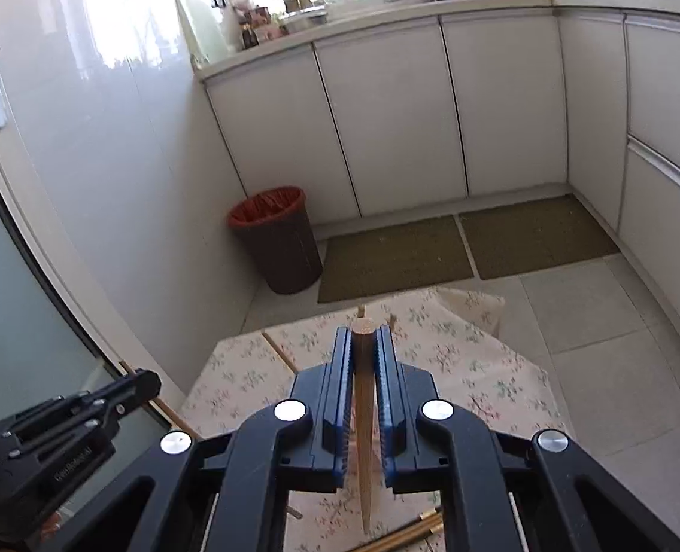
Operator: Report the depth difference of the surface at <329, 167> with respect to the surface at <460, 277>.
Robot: 6.5 inches
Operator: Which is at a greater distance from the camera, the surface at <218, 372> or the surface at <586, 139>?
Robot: the surface at <586, 139>
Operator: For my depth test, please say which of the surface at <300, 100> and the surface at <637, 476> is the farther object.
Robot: the surface at <300, 100>
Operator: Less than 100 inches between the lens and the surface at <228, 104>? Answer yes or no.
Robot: yes
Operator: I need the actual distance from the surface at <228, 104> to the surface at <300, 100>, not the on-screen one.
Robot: 9.9 inches
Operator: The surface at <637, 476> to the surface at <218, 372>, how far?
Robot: 34.1 inches
